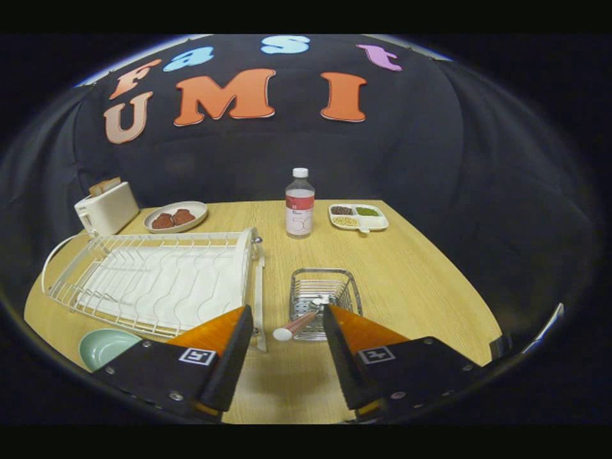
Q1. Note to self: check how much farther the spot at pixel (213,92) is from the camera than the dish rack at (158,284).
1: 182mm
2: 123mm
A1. 1: 182mm

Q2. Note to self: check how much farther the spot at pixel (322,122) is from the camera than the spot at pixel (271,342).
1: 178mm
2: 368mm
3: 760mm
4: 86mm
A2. 2: 368mm

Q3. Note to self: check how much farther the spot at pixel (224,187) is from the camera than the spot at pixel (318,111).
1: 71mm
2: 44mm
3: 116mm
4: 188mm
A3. 3: 116mm

